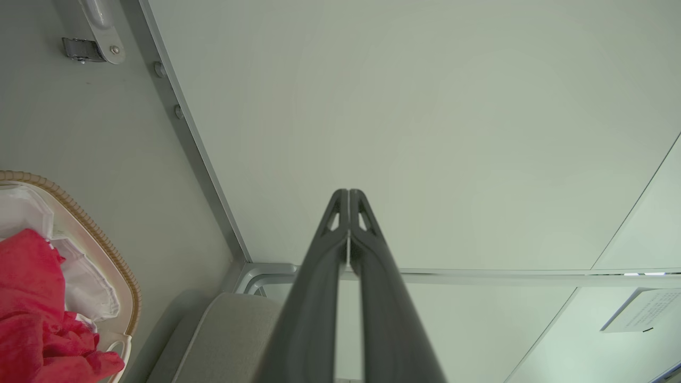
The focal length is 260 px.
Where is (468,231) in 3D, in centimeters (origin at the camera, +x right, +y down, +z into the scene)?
(36.1, 13.9, 73.2)

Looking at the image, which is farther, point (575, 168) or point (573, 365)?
point (573, 365)

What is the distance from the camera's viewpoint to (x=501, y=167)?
0.60 m

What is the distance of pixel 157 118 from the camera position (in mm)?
606

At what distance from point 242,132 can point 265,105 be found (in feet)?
0.32

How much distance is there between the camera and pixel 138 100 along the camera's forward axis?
55.4 centimetres

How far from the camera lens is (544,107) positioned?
51.4 centimetres

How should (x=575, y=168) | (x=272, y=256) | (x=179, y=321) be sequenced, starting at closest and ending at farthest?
(x=575, y=168) → (x=179, y=321) → (x=272, y=256)

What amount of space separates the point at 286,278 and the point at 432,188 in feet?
1.93

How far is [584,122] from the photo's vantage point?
51.9 centimetres

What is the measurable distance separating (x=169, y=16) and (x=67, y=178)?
1.168ft

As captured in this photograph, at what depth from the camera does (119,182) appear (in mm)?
509

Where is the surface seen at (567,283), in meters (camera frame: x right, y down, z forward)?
(0.702, 0.316, 0.775)

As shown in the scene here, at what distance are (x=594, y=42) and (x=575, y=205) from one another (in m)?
0.39

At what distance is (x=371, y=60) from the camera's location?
510 mm

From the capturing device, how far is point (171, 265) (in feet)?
2.09

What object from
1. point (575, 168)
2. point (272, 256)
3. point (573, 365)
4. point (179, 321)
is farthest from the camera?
point (573, 365)

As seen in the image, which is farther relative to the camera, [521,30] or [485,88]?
[485,88]

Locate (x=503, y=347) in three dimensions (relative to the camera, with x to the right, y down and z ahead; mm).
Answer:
(677, 697, 1051)

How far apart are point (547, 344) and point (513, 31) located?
1200 millimetres

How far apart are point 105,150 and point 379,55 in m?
0.56

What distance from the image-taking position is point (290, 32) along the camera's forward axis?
1.619 ft

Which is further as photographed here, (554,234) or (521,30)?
(554,234)
